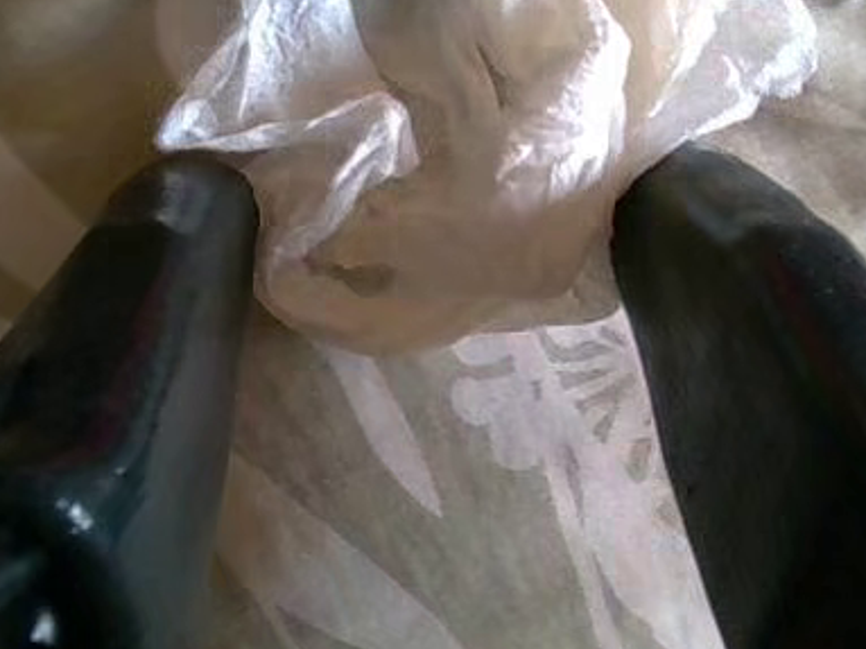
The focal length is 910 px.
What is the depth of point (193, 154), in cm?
9.8
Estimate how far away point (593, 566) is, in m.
0.135
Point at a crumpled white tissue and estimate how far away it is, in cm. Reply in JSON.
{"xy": [489, 107], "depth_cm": 9.4}
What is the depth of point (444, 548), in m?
0.131
